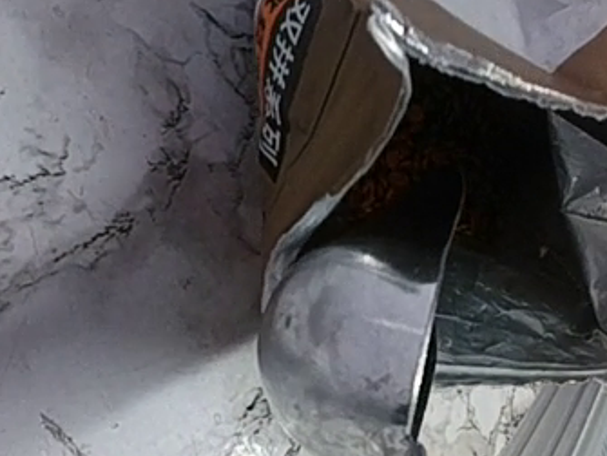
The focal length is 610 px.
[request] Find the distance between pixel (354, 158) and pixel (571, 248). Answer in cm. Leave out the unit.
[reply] 12.7
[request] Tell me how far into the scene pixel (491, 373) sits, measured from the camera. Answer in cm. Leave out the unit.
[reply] 19.4
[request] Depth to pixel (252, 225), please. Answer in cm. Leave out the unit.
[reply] 22.5
